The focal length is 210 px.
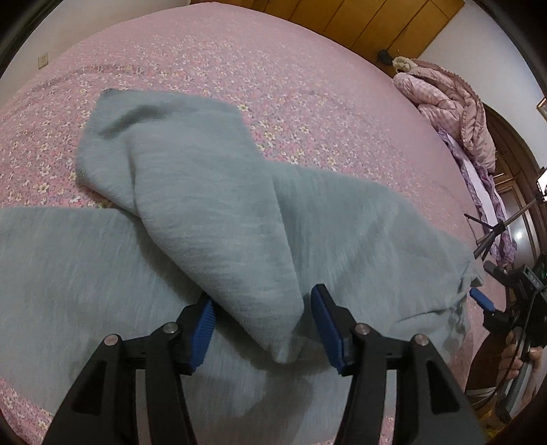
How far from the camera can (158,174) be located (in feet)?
0.336

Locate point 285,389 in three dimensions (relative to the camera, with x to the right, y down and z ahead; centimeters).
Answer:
(1.2, 9.5, 10.3)

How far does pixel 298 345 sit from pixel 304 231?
0.076 m

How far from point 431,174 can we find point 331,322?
45.7 centimetres

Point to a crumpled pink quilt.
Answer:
[454, 102]

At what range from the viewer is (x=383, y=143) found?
276mm

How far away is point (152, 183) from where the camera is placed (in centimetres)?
10.0

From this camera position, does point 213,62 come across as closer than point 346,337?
No

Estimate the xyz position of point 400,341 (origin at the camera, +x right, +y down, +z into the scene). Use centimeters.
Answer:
(5.6, 4.4, 6.5)

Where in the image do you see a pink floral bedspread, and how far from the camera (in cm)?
[239, 68], 22.1 cm

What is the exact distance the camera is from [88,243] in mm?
93

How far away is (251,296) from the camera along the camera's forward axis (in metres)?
0.097

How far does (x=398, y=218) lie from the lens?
0.192 metres

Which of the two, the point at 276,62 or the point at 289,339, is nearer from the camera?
the point at 289,339

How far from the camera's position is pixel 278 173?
0.152 m

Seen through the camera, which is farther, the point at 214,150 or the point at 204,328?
the point at 214,150

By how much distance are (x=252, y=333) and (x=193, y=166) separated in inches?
3.78

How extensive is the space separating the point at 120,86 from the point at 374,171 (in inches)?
12.35

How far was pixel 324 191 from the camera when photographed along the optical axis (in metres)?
0.163

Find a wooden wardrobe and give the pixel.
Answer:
[359, 20]
